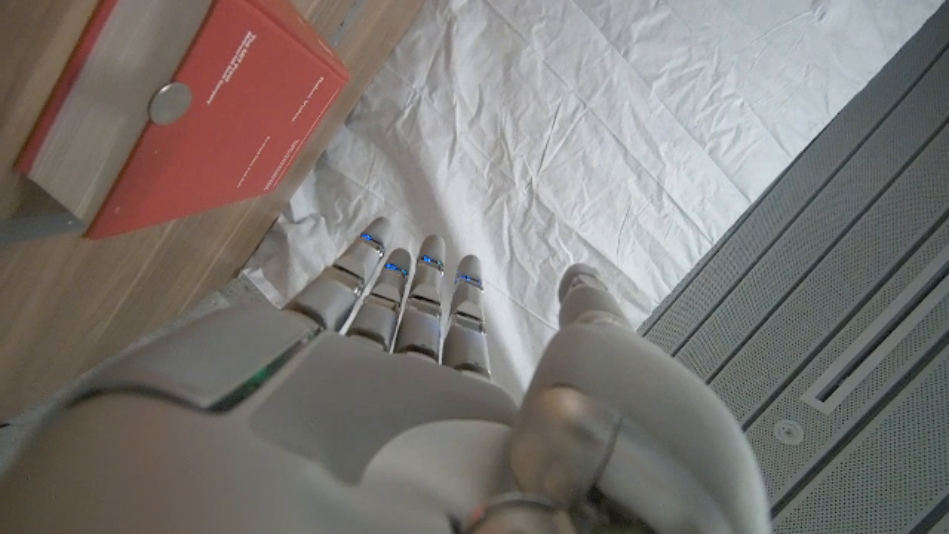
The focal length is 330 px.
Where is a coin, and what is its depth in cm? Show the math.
Pixel: (169, 103)
Opposite edges: (169, 83), (169, 123)
Apparent size = 123 − 83 = 40 px
Actual size ≈ 2.0 cm
Distance from the camera = focal length × actual size ÷ apparent size = 330 × 2.0 ÷ 40 = 16.5 cm
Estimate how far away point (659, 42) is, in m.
0.677
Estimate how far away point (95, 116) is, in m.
0.165
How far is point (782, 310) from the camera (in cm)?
127.3
